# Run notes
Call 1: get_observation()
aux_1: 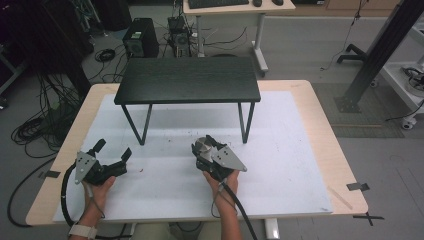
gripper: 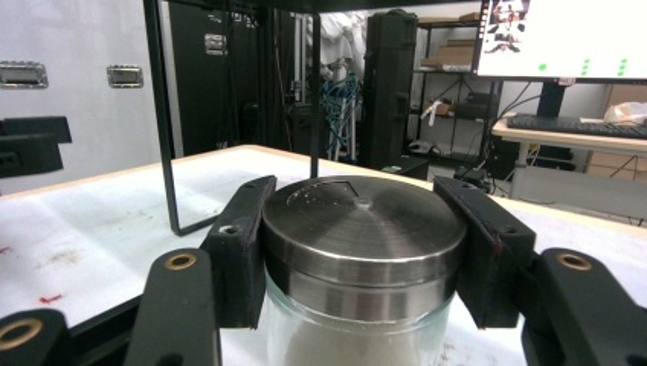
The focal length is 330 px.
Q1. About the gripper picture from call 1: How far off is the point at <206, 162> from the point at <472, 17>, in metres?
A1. 2.62 meters

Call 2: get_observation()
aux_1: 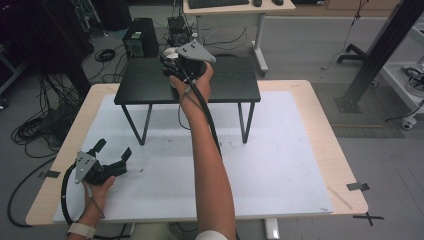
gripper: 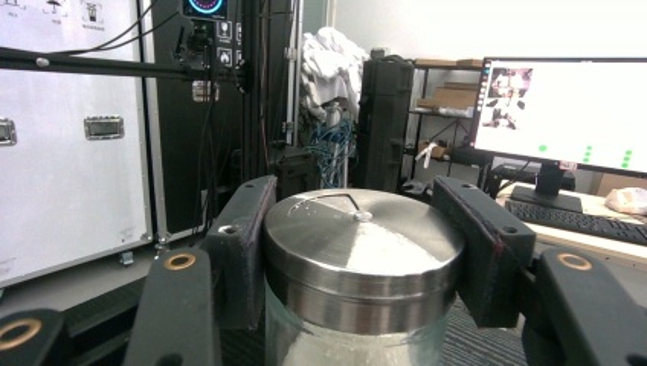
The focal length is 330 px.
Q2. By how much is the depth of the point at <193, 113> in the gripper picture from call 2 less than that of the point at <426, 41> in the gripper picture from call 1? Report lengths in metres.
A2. 1.23 meters

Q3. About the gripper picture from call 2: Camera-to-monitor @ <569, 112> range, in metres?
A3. 1.10 meters

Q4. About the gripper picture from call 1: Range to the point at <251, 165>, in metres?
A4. 0.51 meters

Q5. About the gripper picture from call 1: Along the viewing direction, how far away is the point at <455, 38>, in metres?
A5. 2.89 meters

